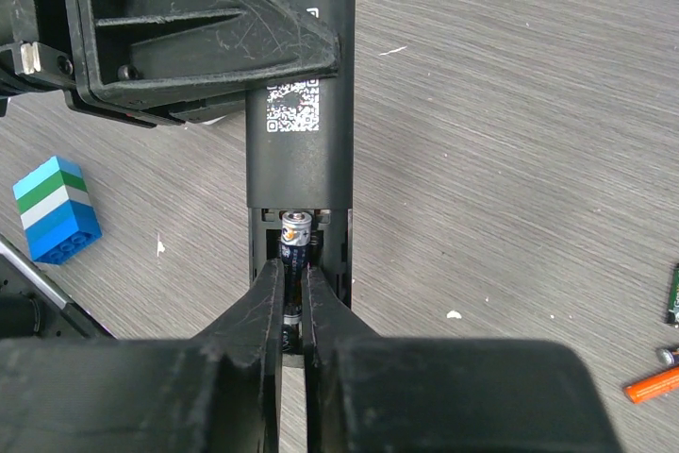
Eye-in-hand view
Query: how much do we shift the wrist sideways to center the fingers on the orange battery at [678, 377]
A. right 24.5 centimetres
B. left 24.5 centimetres
Result: A
Query: Would a 8 centimetres advance of the TCP along its approach vector fall short of the green battery at [678, 313]?
A. Yes
B. No
Result: B
Query: Sideways move to line up with the green battery at [678, 313], please.
A. left 25.2 centimetres
B. right 25.2 centimetres
Result: B
Query: Forward distance along the tool axis, fingertips to the orange battery at [678, 377]?
A. 2.2 centimetres
B. 1.0 centimetres
C. 4.7 centimetres
Result: B
